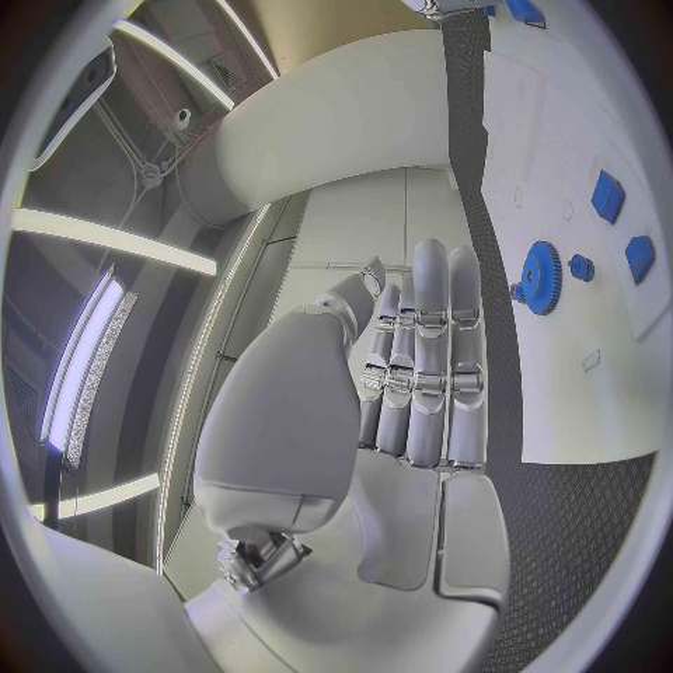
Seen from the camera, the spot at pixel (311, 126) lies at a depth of 843 mm.
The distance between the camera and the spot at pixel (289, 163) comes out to 1049 mm.
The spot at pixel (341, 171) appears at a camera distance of 1077 mm.
